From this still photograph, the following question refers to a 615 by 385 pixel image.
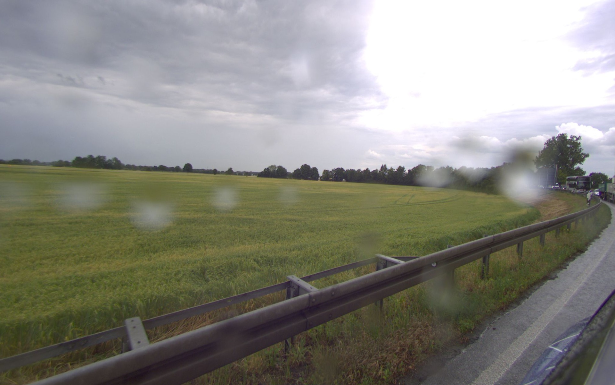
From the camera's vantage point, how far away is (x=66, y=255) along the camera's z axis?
29.3 ft

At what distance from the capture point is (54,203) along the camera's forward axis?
870 inches

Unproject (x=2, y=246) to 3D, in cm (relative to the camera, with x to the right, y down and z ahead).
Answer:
(-902, 165, 952)

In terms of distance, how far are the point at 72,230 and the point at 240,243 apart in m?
6.98

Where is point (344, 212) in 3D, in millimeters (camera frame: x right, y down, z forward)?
(3347, 1875, 26053)

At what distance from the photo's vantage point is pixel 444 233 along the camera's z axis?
14017 mm

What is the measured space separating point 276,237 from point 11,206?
1753 cm

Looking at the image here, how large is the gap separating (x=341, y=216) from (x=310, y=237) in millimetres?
9050

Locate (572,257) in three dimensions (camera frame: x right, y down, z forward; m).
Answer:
(5.90, 1.45, 6.96)

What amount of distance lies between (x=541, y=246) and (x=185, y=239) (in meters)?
10.8

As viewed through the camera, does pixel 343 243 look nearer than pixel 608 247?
No

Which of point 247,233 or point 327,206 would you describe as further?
point 327,206

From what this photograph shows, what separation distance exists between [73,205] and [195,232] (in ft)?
45.0

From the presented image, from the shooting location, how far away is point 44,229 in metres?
12.6

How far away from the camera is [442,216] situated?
26.3 metres

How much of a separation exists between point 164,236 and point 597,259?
41.3ft

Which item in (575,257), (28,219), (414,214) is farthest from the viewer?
(414,214)

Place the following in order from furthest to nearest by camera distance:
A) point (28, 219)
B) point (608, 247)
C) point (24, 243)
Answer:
1. point (28, 219)
2. point (24, 243)
3. point (608, 247)

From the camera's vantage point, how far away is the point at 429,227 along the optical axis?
17.1m

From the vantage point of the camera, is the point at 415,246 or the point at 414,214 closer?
the point at 415,246

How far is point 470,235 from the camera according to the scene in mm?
15077

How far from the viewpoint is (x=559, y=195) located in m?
67.2

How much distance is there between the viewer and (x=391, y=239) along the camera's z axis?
517 inches
